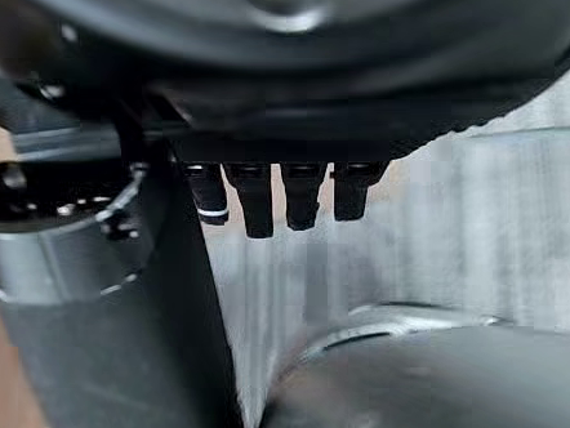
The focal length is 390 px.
### Which has more distance from the camera: the spot at (328, 404) or the spot at (559, 160)?
The spot at (559, 160).

### Which has more distance from the camera: the spot at (522, 54) or the spot at (448, 284)?
The spot at (448, 284).

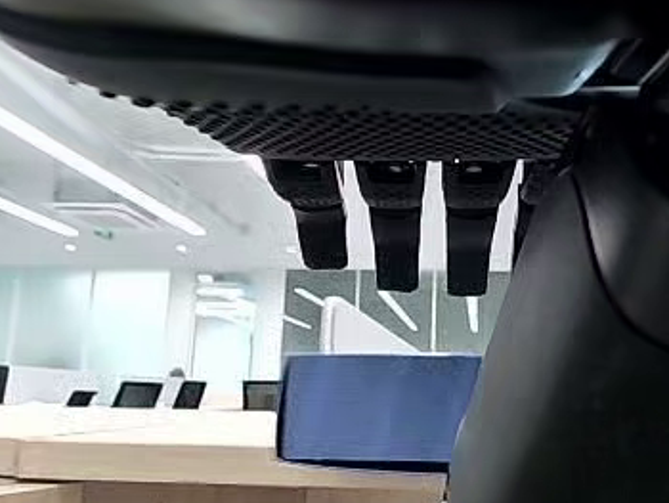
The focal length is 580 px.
### Which has more distance from the camera: the spot at (251, 146) or the spot at (497, 429)?
The spot at (251, 146).

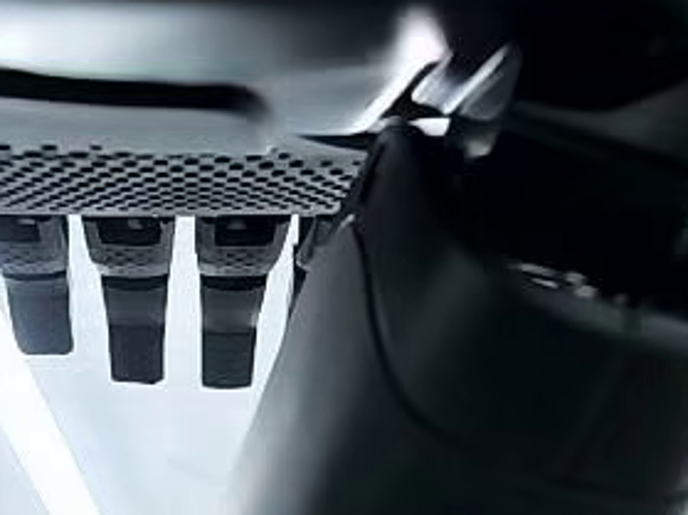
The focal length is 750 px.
### Which has more distance from the camera: the spot at (348, 400) or the spot at (72, 210)?
The spot at (72, 210).

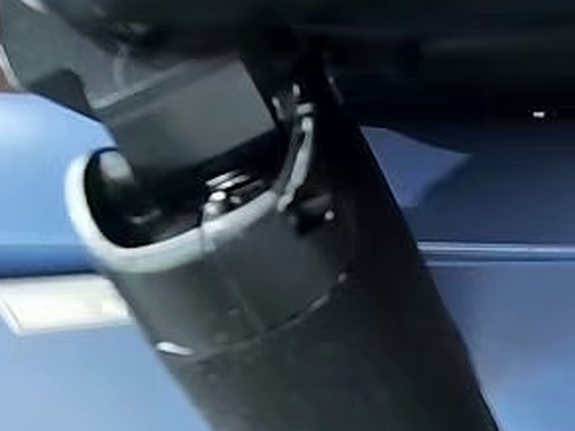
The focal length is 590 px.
### Which has more distance from the camera: the spot at (65, 123) or the spot at (294, 209)?
The spot at (65, 123).

